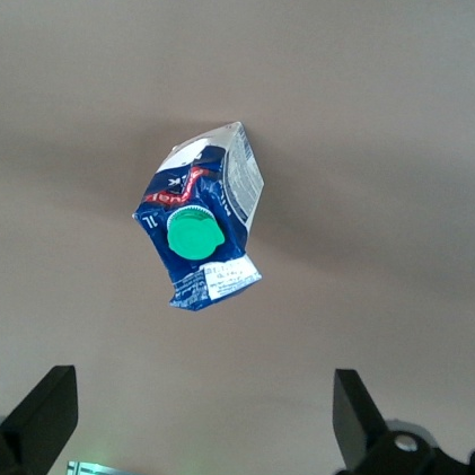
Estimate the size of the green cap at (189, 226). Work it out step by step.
Actual size ~ 3.4 cm
Edges: (179, 208), (205, 257)
Size in pixels = sqrt((205 - 179)**2 + (257 - 208)**2) = 55 px
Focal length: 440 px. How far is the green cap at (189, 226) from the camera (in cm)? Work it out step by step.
Distance from the camera = focal length * actual size / size in pixels = 440 * 3.4 / 55 = 27.2 cm
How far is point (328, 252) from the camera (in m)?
0.478
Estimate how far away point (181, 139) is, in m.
0.436
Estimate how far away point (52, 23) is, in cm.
39.8
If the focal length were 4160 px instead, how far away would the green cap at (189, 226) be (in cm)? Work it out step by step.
Distance from the camera = focal length * actual size / size in pixels = 4160 * 3.4 / 55 = 257.2 cm
